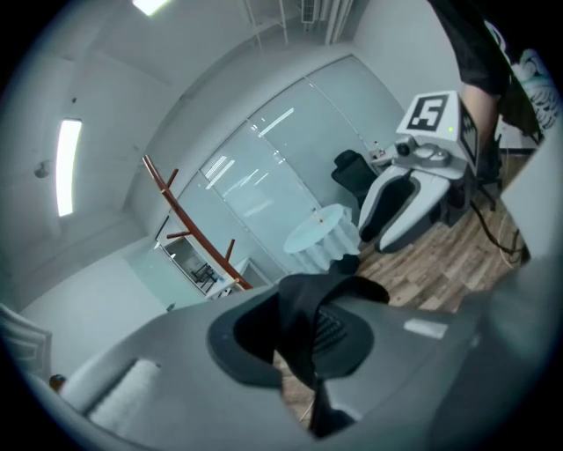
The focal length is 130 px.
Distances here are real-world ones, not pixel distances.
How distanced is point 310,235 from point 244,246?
1279 mm

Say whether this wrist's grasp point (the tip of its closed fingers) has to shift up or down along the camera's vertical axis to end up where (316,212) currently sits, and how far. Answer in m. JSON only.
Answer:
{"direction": "up", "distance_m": 0.169}

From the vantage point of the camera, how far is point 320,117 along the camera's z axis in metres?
1.57

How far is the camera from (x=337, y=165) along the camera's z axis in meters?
1.46

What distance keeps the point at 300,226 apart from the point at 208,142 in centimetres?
196.9

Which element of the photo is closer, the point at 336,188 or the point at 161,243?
the point at 336,188

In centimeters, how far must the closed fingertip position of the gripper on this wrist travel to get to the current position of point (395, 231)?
11.1

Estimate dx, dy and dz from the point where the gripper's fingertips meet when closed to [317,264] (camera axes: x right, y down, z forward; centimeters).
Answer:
(31.6, 33.6, 109.8)

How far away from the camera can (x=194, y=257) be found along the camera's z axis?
3.24 meters

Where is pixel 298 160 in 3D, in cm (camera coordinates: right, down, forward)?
(22.4, -90.2, 178.6)

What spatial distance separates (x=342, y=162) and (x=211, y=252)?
1635 millimetres

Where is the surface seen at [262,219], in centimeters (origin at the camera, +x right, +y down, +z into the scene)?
(-31.8, -6.3, 204.9)

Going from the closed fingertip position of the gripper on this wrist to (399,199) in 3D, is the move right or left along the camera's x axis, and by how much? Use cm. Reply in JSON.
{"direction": "right", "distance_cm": 14.5}

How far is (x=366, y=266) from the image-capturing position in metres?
1.37

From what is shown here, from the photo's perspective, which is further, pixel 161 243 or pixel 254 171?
pixel 161 243

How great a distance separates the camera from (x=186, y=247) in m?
3.15

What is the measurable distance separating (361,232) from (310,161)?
1.87 metres

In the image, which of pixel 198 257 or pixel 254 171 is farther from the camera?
pixel 198 257

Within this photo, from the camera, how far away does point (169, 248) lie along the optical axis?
2.78 meters

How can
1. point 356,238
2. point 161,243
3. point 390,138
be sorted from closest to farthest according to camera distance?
point 356,238
point 390,138
point 161,243

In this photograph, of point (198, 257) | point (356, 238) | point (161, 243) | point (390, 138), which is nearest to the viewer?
point (356, 238)

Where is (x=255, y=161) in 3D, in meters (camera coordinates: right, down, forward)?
(-0.405, -0.919, 1.835)

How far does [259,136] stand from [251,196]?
922mm

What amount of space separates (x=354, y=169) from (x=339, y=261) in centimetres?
112.7

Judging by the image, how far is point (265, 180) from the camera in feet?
6.22

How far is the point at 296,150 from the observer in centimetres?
174.6

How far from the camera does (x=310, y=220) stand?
1.72 meters
